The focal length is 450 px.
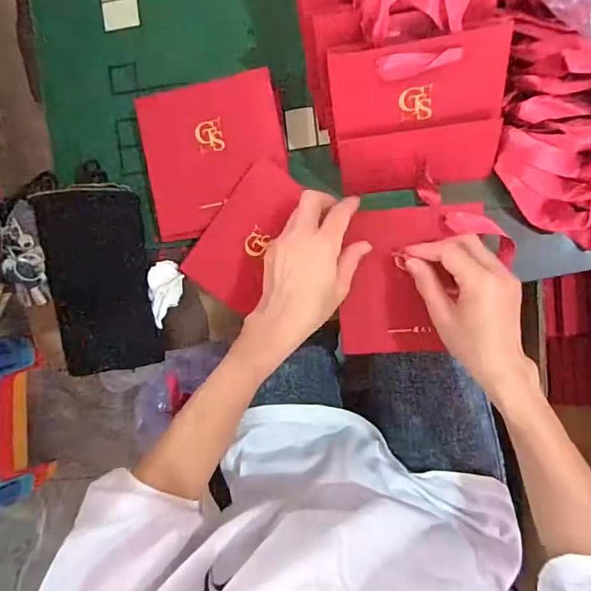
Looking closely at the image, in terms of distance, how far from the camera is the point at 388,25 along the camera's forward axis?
340 millimetres

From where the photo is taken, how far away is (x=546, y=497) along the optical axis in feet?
1.291

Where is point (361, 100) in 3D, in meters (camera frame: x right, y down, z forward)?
(0.055, -0.163, 0.380)

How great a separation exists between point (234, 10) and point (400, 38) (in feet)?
0.700

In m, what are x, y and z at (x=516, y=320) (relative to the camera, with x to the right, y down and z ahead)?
(0.182, 0.021, 0.376)

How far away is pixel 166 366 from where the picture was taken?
87.6cm

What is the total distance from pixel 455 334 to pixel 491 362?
0.036 meters

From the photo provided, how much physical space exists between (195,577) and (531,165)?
1.466 feet

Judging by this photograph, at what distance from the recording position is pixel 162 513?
1.217 ft

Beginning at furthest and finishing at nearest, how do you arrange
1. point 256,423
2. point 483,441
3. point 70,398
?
point 70,398
point 256,423
point 483,441

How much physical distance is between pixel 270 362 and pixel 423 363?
19.2cm

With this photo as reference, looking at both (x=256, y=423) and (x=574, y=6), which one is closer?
(x=574, y=6)

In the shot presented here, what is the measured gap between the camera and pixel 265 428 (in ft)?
1.844

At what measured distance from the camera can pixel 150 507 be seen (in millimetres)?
370

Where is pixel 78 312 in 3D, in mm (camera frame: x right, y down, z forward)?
(-237, 18, 496)

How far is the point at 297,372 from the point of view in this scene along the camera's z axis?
22.16 inches

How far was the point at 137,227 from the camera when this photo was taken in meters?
0.486

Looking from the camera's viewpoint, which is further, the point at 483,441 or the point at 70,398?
the point at 70,398

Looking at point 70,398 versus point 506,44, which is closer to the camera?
point 506,44

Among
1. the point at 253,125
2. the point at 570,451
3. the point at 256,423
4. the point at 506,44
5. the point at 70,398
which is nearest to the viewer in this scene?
the point at 506,44

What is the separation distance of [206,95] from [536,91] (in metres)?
0.304

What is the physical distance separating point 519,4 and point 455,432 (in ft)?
1.383

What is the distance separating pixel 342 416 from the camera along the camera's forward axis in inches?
22.32
